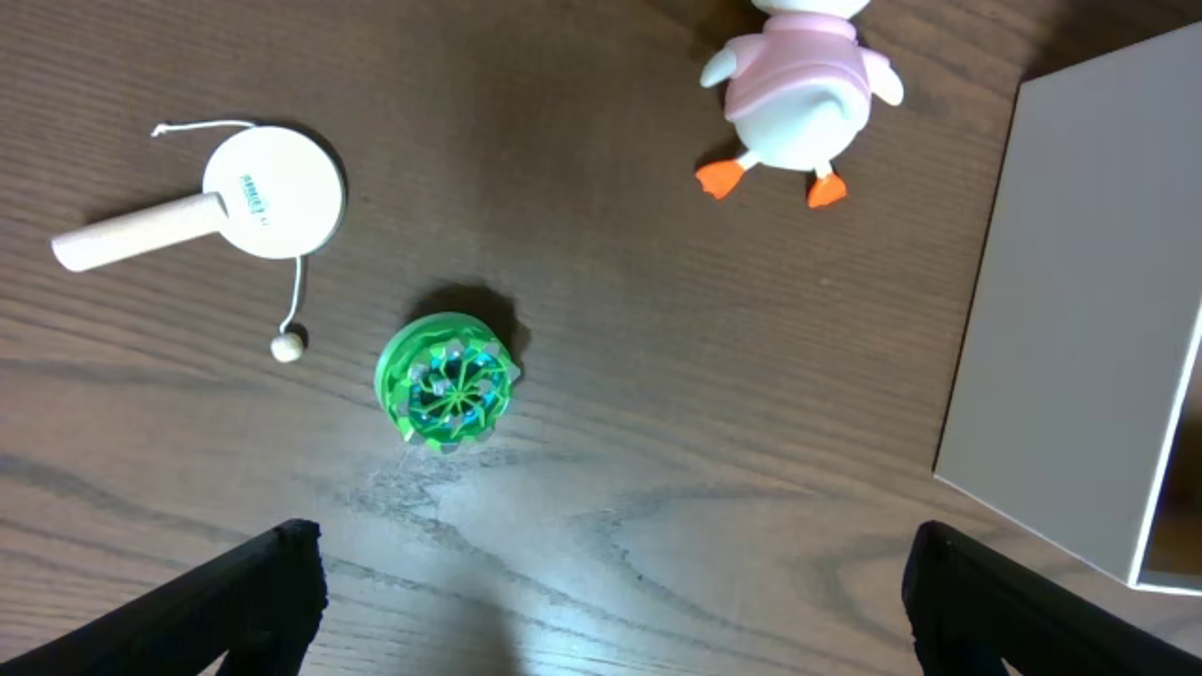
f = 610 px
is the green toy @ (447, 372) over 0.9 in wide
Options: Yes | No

Yes

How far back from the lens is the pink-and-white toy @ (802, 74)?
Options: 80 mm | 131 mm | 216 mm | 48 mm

216 mm

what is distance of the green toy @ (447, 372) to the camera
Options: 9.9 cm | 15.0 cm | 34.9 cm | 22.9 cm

22.9 cm

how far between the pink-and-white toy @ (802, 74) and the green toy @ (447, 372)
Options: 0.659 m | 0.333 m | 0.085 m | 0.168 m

0.168 m

